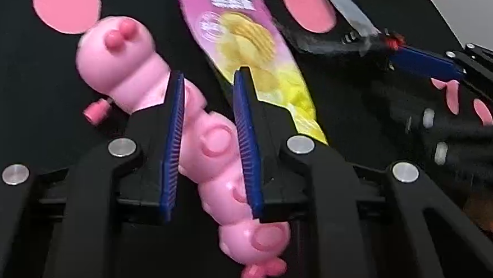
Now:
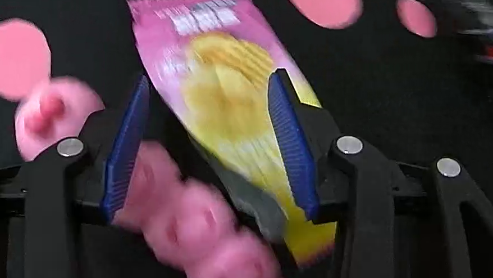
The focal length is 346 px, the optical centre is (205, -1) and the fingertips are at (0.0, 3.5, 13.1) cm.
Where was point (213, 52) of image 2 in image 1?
[236, 25]
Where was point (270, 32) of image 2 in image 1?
[274, 25]
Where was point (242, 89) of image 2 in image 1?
[254, 57]
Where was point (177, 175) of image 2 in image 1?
[205, 108]
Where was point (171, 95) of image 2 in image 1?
[207, 45]
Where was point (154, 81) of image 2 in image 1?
[195, 33]
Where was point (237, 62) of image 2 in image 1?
[252, 37]
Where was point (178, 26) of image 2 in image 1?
out of view
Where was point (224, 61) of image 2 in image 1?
[244, 33]
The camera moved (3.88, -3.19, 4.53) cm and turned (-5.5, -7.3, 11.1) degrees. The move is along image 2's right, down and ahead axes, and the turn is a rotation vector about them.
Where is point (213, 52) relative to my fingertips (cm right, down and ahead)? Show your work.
In image 1: (236, 25)
Lens distortion: small
With the camera's turn undone = (236, 25) rotated by (5.5, 7.3, -11.1) degrees = (282, -19)
Shift in y = -19 - 52 = -71 px
Pixels from centre = -19 - (-1) = -18 px
Depth = (focal length · move down - pixels from centre · move ahead) / shift = (346 · (-3.19) - (-18) · 4.53) / (-71) = (-1103.74 - (-81.54)) / (-71) = -1022.2 / (-71) = 14.4 cm
Right of the camera = (x - centre x) · depth / focal length = (213 - 205) · 14.4 / 346 = 0.3 cm
Down from the camera = (y - centre y) · depth / focal length = (52 - (-1)) · 14.4 / 346 = 2.2 cm
From the fingertips = (right, down, depth) - fingertips = (0.3, 2.2, 14.4) - (0.0, 3.5, 13.1) = (0.3, -1.3, 1.3) cm
Is that point where the fingertips would close? no
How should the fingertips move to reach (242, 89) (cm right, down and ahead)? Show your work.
In image 1: (254, 57)
Lens distortion: small
With the camera's turn undone = (254, 57) rotated by (5.5, 7.3, -11.1) degrees = (306, 10)
Shift in y = 10 - 89 = -79 px
Pixels from centre = 10 - (-1) = 11 px
Depth = (focal length · move down - pixels from centre · move ahead) / shift = (346 · (-3.19) - 11 · 4.53) / (-79) = (-1103.74 - 49.83) / (-79) = -1153.57 / (-79) = 14.6 cm
Right of the camera = (x - centre x) · depth / focal length = (242 - 205) · 14.6 / 346 = 1.6 cm
Down from the camera = (y - centre y) · depth / focal length = (89 - (-1)) · 14.6 / 346 = 3.8 cm
From the fingertips = (right, down, depth) - fingertips = (1.6, 3.8, 14.6) - (0.0, 3.5, 13.1) = (1.6, 0.3, 1.5) cm
Is that point where the fingertips would close? maybe
